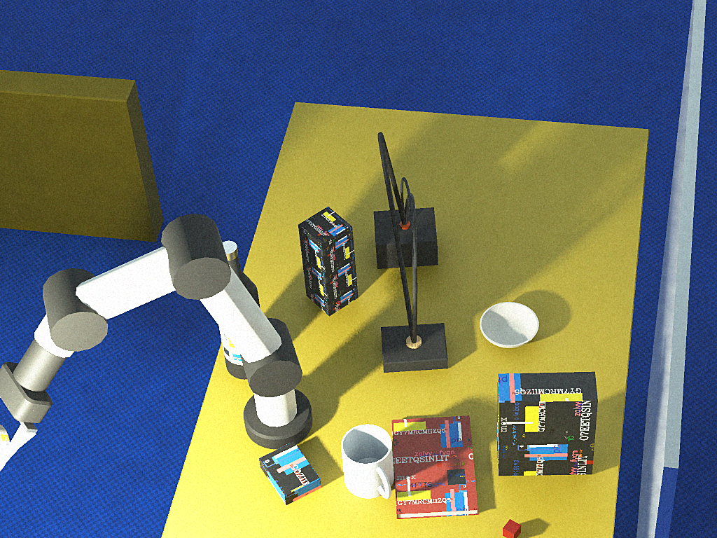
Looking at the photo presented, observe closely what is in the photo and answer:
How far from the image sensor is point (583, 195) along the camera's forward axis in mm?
3209

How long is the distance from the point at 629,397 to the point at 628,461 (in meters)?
0.190

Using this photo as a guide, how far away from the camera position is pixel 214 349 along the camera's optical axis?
4148 mm

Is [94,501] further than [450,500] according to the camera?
Yes

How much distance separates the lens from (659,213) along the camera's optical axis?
14.390 ft

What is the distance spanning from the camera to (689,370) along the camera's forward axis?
401.4cm

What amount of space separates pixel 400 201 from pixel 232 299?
581mm

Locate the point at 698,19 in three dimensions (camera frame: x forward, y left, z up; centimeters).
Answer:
(289.6, -59.7, 43.7)

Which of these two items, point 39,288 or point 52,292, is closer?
point 52,292

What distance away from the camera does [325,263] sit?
292.8 cm

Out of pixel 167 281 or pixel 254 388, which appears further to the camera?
pixel 254 388

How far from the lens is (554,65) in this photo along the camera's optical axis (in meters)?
4.823

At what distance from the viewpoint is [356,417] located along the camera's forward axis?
286.6 centimetres

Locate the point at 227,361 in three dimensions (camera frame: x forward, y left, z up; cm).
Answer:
(292.5, 23.2, -16.5)

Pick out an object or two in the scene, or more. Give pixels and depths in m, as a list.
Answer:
- mug (367, 461): 2.795 m
- bowl (509, 324): 2.987 m

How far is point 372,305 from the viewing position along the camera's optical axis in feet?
9.985

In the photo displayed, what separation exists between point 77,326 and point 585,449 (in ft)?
2.781

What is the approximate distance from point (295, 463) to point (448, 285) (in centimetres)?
49.9
